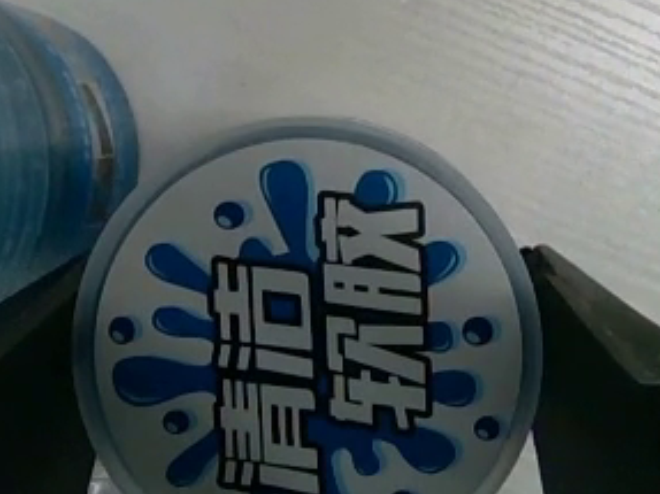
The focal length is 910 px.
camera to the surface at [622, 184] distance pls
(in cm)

Roughly 19.1cm.

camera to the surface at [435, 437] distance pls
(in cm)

Roughly 12.9cm.

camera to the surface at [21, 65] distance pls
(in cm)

Roughly 14.3cm.

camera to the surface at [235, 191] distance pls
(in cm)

Roughly 12.7cm.

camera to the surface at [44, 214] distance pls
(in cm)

Roughly 14.6cm.

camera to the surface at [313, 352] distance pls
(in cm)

Roughly 12.9cm.

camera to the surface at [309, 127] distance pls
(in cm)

Roughly 12.6cm.

